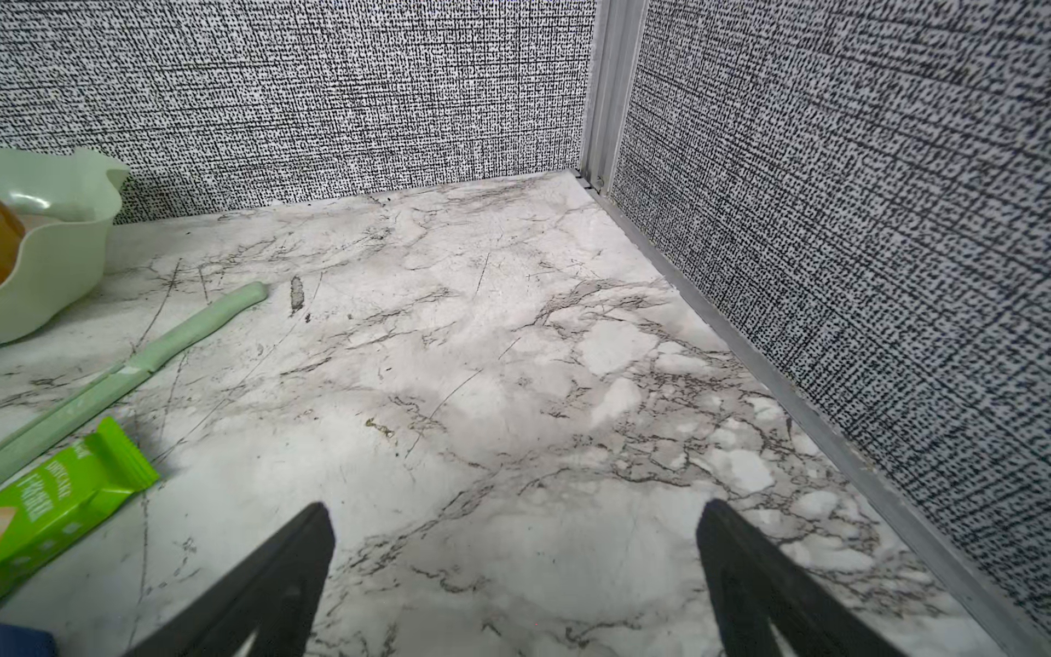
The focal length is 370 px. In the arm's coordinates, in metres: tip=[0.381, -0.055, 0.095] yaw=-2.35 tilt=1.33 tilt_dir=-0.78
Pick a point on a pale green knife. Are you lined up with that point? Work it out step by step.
Pale green knife: pixel (143, 364)
Where the gripper would land if it went straight down: (514, 618)
Error right in the picture ≈ -0.233 m
Error up in the picture ≈ 0.117 m
Picture right, in the arm's axes = (cos(yaw), sin(yaw)) = (cos(-2.35), sin(-2.35)) = (-0.703, -0.711)
Picture up, in the arm's axes = (-sin(yaw), cos(yaw)) = (0.711, -0.703)
Move = error right × picture right + error up × picture up = -0.233 × (-0.703, -0.711) + 0.117 × (0.711, -0.703) = (0.247, 0.083) m
Goal = tip + move = (0.381, -0.055) + (0.247, 0.083) = (0.628, 0.028) m
Distance to move = √(0.247² + 0.083²) = 0.261 m
Lined up (within 0.02 m)? 0.261 ≥ 0.02, so no
